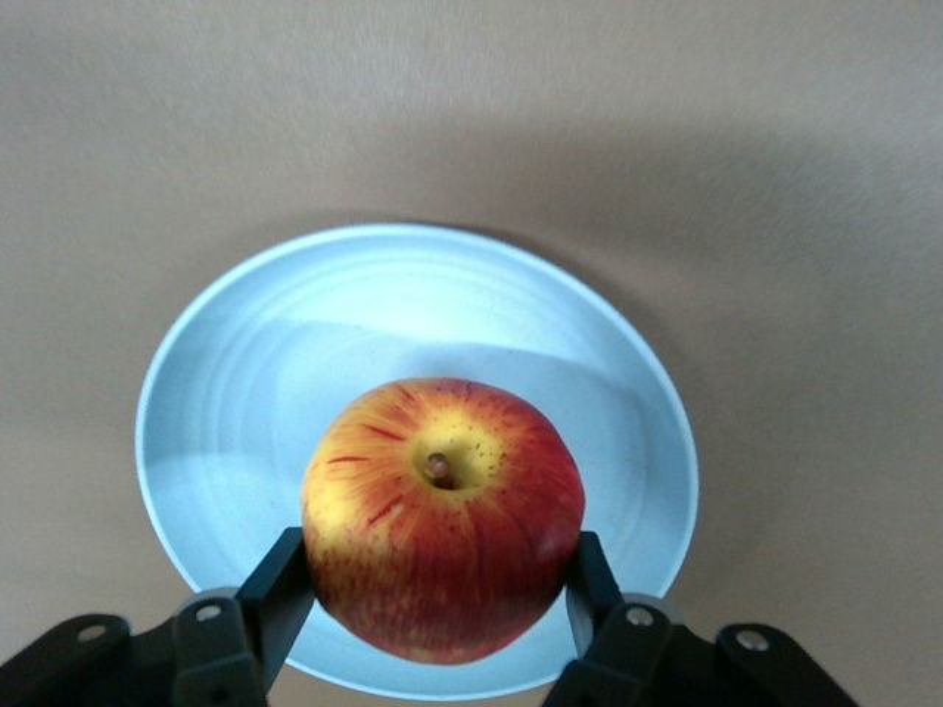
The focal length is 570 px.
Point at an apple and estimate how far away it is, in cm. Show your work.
Location: (444, 501)
Opposite edges: (392, 653), (482, 384)
Size in the image = sqrt((482 - 392)^2 + (653 - 384)^2) = 284 px
Physical size: about 6.7 cm
Depth = focal length * physical size / size in the image = 570 * 6.7 / 284 = 13.4 cm
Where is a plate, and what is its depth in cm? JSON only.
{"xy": [339, 312], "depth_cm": 19.8}
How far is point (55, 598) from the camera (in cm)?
27.4
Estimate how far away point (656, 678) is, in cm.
9.7
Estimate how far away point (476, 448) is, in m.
0.138
